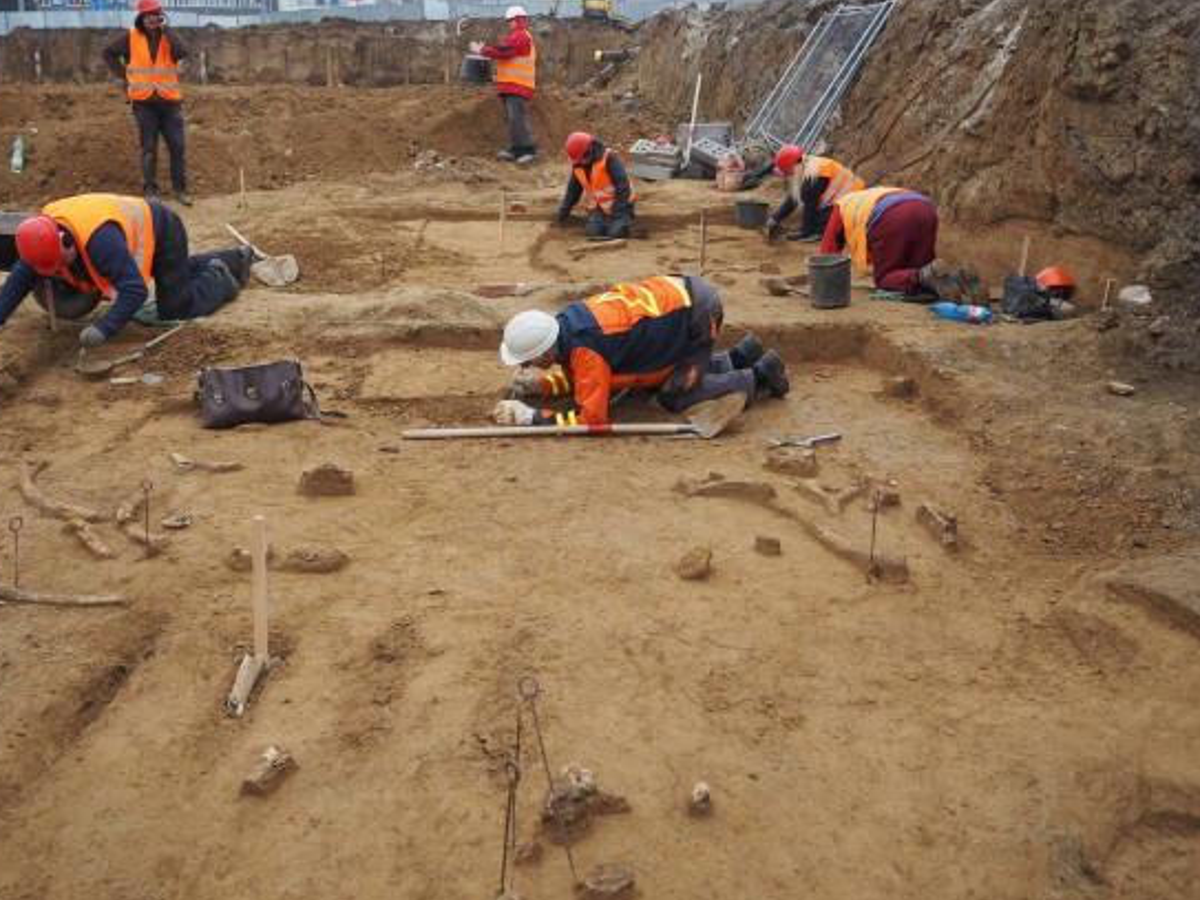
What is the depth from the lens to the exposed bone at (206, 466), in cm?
496.9
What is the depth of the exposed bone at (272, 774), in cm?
281.8
